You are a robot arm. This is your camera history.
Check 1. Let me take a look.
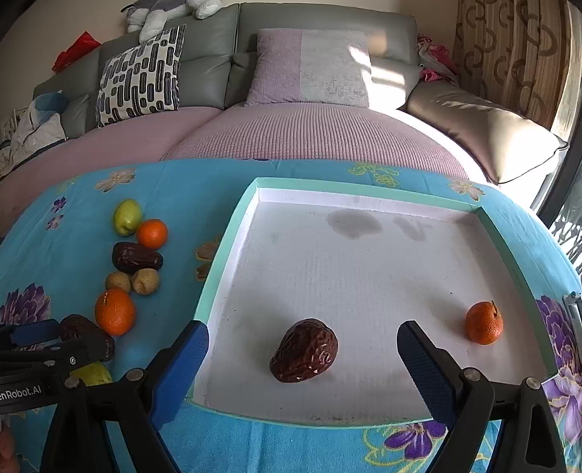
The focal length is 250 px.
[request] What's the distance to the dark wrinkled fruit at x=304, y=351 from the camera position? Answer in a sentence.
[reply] That's 131mm.
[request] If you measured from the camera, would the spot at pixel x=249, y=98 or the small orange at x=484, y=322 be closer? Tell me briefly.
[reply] The small orange at x=484, y=322, I think.
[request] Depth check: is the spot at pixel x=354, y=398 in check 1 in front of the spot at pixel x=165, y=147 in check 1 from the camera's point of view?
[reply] Yes.
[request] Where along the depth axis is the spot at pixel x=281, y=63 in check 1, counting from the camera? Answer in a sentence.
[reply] The spot at pixel x=281, y=63 in check 1 sits about 638mm away.
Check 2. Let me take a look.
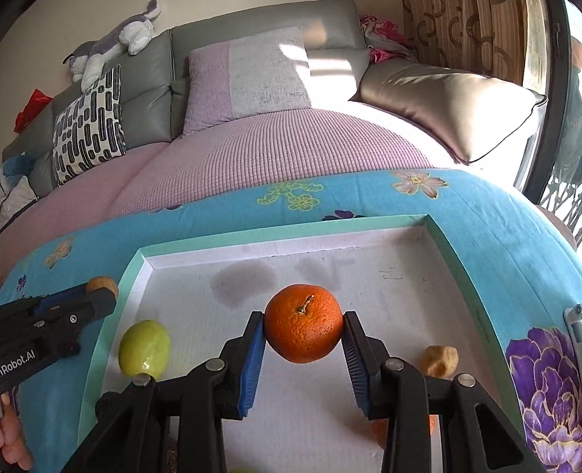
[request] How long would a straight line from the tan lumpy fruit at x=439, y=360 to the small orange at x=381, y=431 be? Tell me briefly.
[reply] 56mm
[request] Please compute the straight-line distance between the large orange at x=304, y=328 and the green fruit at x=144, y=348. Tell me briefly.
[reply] About 115mm.
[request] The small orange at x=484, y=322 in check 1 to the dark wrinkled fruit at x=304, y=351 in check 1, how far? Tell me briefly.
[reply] 143mm or so.
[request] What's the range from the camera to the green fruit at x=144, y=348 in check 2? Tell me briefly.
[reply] Looks like 133mm.
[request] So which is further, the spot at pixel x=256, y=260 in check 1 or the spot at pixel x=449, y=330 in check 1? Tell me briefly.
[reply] The spot at pixel x=256, y=260 in check 1, by depth.
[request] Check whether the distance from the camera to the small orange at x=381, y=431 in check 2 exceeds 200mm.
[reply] No.
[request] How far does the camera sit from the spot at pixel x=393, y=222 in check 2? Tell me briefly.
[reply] 210mm, roughly.
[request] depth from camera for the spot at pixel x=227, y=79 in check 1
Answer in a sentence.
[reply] It's 828mm away.
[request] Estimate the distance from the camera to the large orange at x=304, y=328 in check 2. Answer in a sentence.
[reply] The depth is 100mm.
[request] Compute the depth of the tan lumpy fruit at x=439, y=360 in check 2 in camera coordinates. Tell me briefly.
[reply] Somewhere near 115mm.
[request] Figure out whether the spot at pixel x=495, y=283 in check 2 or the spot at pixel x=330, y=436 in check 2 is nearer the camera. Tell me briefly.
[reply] the spot at pixel x=330, y=436 in check 2
